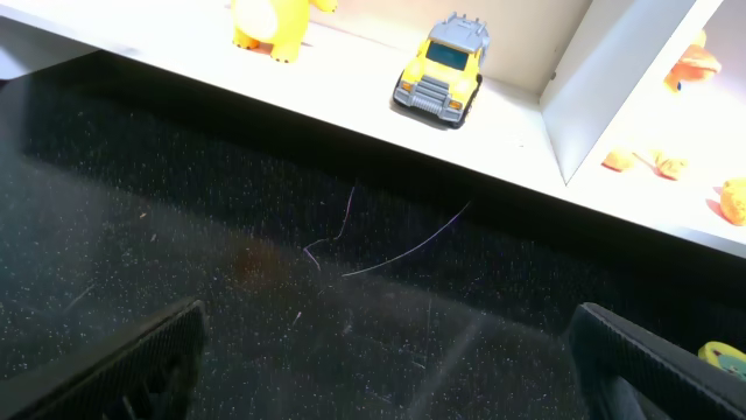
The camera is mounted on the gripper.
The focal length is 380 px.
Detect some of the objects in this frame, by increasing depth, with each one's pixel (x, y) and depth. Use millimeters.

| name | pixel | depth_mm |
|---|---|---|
| white shelf | [621, 50] | 273 |
| yellow toy figure | [696, 64] | 297 |
| small orange toy | [733, 194] | 300 |
| yellow toy truck | [444, 78] | 303 |
| white shelf | [346, 81] | 343 |

